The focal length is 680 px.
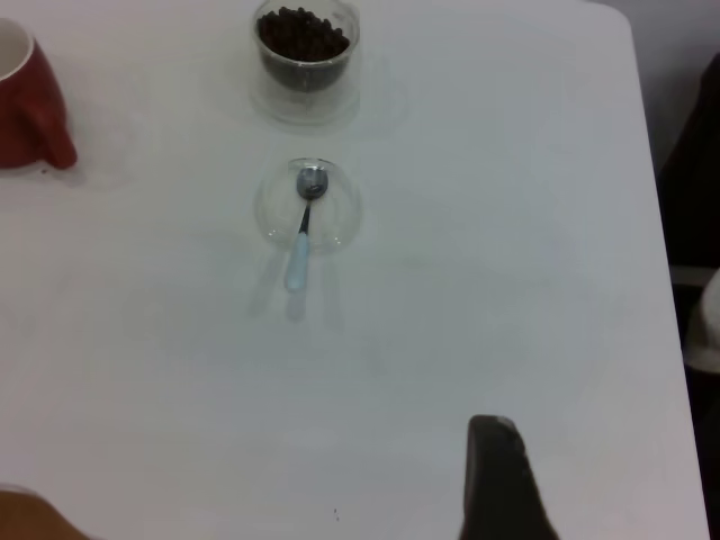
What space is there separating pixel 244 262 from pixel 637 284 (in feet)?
1.031

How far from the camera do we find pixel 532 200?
23.13 inches

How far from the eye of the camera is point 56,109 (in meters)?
0.531

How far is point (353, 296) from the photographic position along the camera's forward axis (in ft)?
1.714

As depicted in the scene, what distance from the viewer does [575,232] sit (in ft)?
1.889

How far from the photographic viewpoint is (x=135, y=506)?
432 millimetres

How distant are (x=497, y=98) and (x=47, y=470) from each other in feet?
1.590

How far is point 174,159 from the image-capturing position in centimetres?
56.9

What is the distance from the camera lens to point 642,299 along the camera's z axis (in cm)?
54.9

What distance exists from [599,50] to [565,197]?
0.648 feet

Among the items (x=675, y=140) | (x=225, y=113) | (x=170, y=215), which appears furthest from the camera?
(x=675, y=140)

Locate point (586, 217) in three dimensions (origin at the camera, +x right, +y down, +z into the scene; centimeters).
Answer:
(19.7, -5.0, 58.5)

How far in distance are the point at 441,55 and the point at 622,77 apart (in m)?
0.180

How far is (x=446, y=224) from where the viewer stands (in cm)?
56.6

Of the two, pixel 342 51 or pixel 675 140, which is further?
pixel 675 140

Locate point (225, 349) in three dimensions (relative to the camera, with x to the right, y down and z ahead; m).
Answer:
(-0.092, 0.052, 0.490)

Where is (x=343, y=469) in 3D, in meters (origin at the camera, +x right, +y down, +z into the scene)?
(-0.007, 0.129, 0.457)

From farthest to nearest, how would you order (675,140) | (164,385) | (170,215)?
(675,140)
(170,215)
(164,385)

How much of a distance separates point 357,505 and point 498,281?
20.8 centimetres

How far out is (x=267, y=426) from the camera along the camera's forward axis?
465mm

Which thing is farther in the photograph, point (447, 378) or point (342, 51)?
point (342, 51)

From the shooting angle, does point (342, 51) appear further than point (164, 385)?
Yes

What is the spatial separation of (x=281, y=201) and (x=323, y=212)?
0.115ft
